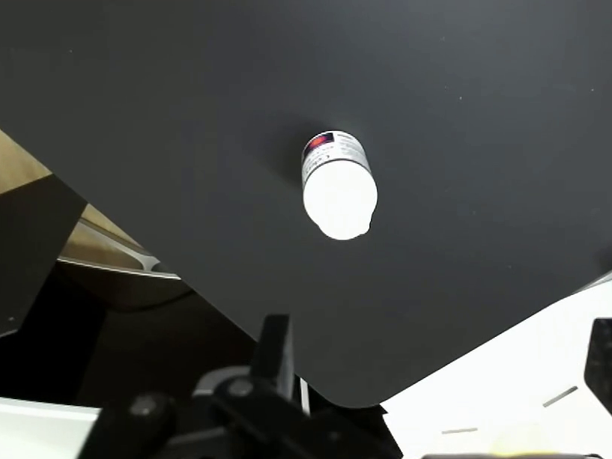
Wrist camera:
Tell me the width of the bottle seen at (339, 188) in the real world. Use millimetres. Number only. 55
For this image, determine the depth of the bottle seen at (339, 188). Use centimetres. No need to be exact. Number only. 40
